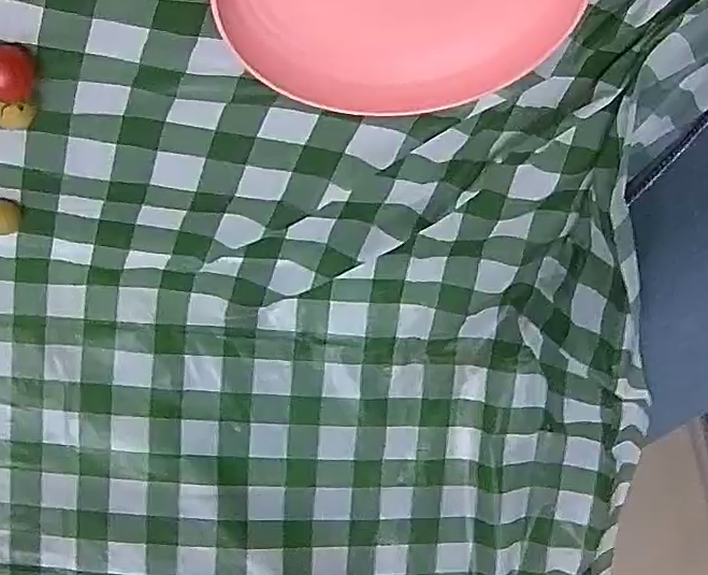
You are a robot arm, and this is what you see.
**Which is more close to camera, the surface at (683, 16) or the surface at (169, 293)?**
The surface at (683, 16)

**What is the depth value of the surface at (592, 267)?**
61.3 cm

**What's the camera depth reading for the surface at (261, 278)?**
67.1 cm

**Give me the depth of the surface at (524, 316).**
69.3 cm

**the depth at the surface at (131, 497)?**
68.0 cm

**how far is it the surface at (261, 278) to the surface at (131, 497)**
22.8 cm

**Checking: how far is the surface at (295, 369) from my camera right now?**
71.7 cm

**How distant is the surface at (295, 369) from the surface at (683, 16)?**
44.4 cm

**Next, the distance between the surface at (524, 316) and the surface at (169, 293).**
30.5 cm

